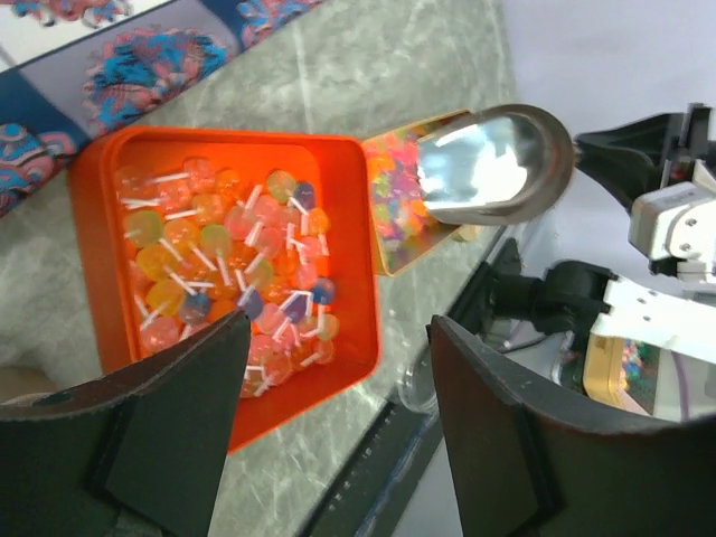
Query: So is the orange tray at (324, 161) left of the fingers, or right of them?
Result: Left.
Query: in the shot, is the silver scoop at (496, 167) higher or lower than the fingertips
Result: Higher.
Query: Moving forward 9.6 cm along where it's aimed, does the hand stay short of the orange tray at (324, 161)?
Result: Yes.
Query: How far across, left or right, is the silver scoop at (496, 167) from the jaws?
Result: 13.6 cm right.
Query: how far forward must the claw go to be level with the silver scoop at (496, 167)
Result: Roughly 26.4 cm.
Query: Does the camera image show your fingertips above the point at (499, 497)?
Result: Yes.
